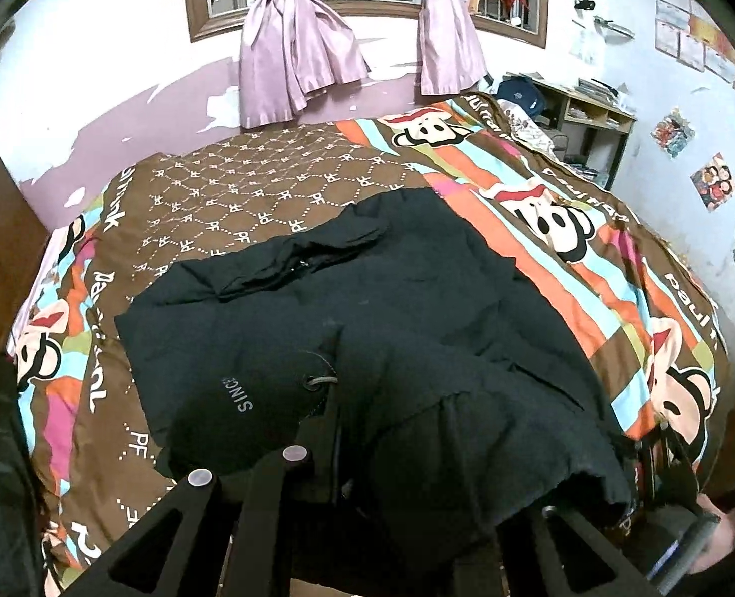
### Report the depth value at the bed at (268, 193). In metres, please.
0.595

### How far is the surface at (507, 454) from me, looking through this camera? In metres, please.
0.066

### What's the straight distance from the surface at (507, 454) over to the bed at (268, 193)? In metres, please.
0.638

